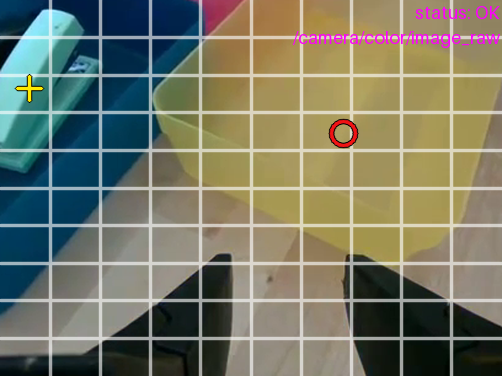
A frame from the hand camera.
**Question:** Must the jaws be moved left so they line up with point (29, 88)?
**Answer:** yes

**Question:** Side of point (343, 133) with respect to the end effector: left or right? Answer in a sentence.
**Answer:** For alignment with point (343, 133), the direction of travel is right.

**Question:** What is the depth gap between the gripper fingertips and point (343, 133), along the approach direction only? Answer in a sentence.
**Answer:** Counting only the direction the gripper points, point (343, 133) is ahead of the jaw tips by 21.2 cm.

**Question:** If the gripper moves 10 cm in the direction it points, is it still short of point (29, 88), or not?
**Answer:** yes

